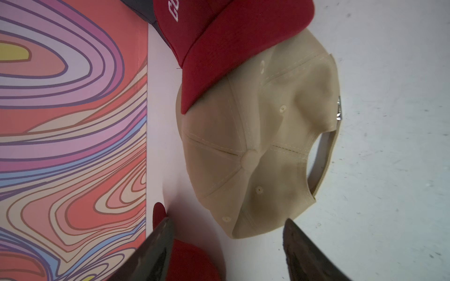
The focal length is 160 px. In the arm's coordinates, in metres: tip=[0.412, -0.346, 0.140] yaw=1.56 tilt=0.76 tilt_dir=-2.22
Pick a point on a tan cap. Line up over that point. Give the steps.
Tan cap: pixel (250, 130)
Spot straight below the gripper: (280, 183)
Offset right in the picture: about -0.003 m
Offset up in the picture: about 0.055 m
Picture right, in the arm's axes = (cos(yaw), sin(yaw)) = (cos(1.56), sin(1.56)) = (0.011, 1.000)
Picture up, in the arm's axes = (-sin(yaw), cos(yaw)) = (-1.000, 0.011)
Move = offset right * picture right + offset up * picture up = -0.003 * (0.011, 1.000) + 0.055 * (-1.000, 0.011) = (-0.055, -0.002) m
Target = tip + move = (0.412, -0.346) + (-0.055, -0.002) = (0.357, -0.348) m
Distance to move = sqrt((-0.055)^2 + (-0.002)^2) = 0.055 m
Lined up to begin with (within 0.02 m)? 0.055 >= 0.02, so no
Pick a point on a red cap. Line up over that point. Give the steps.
Red cap: pixel (216, 32)
Spot straight below the gripper: (280, 183)
Offset right in the picture: about -0.035 m
Offset up in the picture: about 0.135 m
Picture right, in the arm's axes = (cos(yaw), sin(yaw)) = (cos(1.56), sin(1.56)) = (0.011, 1.000)
Picture up, in the arm's axes = (-sin(yaw), cos(yaw)) = (-1.000, 0.011)
Move = offset right * picture right + offset up * picture up = -0.035 * (0.011, 1.000) + 0.135 * (-1.000, 0.011) = (-0.135, -0.034) m
Target = tip + move = (0.412, -0.346) + (-0.135, -0.034) = (0.277, -0.380) m
Distance to move = sqrt((-0.135)^2 + (-0.034)^2) = 0.139 m
Lined up to begin with (within 0.02 m)? 0.139 >= 0.02, so no
